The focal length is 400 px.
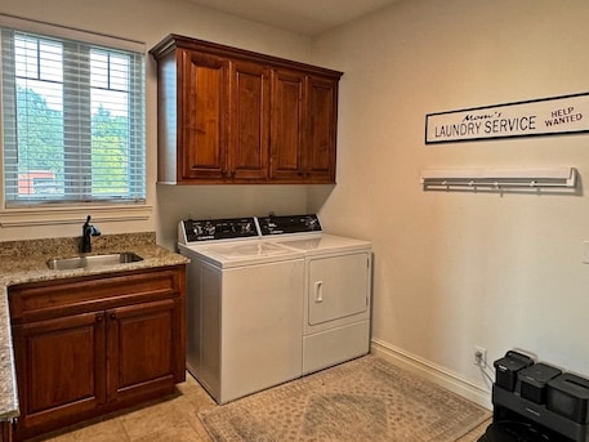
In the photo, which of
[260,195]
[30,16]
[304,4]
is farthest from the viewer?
[260,195]

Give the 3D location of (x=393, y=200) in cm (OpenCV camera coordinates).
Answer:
(75, -17, 319)

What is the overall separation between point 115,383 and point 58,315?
554mm

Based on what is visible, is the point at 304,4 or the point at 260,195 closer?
the point at 304,4

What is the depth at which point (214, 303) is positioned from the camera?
8.40 ft

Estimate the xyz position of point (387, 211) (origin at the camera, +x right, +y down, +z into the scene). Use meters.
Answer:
(0.71, -0.08, 3.24)

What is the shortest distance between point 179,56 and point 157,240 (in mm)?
1368

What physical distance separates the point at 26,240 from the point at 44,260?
224 mm

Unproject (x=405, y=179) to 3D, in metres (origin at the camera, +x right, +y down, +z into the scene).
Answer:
(0.81, -0.31, 3.09)

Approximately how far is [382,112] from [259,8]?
1284 mm

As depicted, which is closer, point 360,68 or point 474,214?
point 474,214

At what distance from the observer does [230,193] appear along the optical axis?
339cm

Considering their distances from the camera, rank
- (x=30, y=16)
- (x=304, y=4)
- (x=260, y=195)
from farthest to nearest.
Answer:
1. (x=260, y=195)
2. (x=304, y=4)
3. (x=30, y=16)

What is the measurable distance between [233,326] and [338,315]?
915 millimetres

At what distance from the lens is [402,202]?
123 inches

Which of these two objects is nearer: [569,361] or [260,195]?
[569,361]

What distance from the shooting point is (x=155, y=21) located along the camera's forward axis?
2824 millimetres

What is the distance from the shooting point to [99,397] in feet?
7.32

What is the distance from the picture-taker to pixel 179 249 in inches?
116

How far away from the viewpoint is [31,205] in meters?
2.45

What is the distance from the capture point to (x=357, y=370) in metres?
3.12

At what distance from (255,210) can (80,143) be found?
1.56m

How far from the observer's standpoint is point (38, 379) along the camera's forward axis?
2.01m
